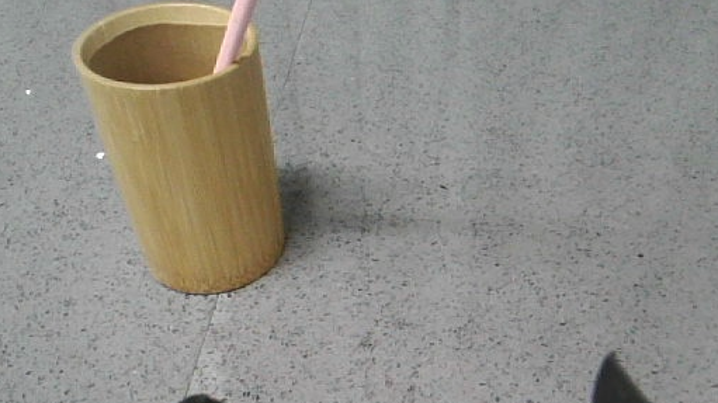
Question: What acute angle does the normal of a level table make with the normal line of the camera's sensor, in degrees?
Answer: 49 degrees

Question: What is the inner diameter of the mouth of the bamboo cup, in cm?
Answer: 8 cm

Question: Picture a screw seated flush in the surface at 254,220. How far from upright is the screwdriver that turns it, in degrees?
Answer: 88 degrees

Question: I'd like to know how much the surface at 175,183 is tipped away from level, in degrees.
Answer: 89 degrees

